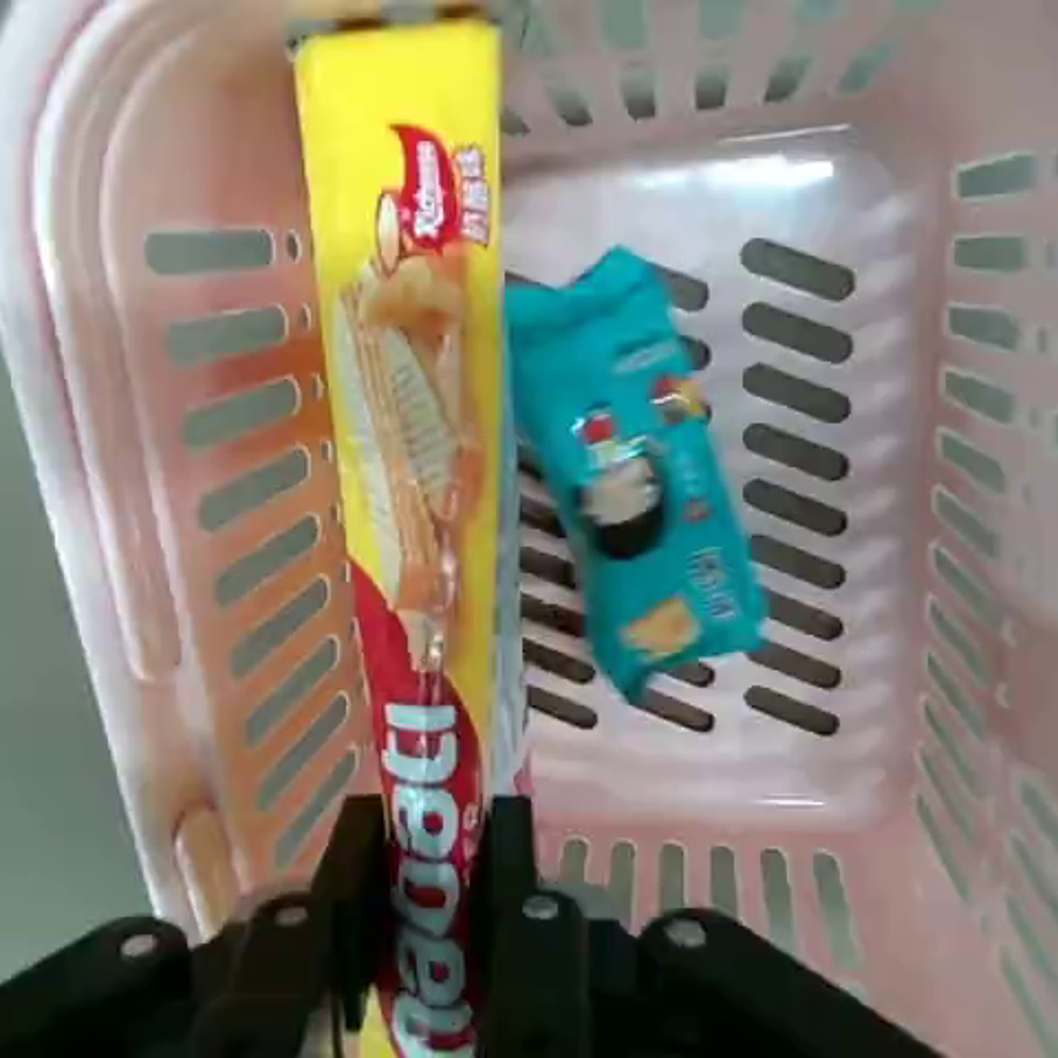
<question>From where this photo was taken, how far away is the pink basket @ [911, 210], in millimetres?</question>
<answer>Somewhere near 230 millimetres.</answer>
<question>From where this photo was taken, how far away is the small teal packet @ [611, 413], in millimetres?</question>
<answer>Somewhere near 240 millimetres.</answer>
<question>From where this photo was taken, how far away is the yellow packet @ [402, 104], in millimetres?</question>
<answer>Somewhere near 103 millimetres.</answer>
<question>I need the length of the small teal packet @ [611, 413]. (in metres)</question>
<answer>It's about 0.117 metres long.</answer>
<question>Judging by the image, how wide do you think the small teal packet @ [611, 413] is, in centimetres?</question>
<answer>Around 4.6 centimetres across.</answer>
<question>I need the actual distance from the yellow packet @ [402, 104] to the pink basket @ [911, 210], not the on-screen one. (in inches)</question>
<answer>~7.1 inches</answer>
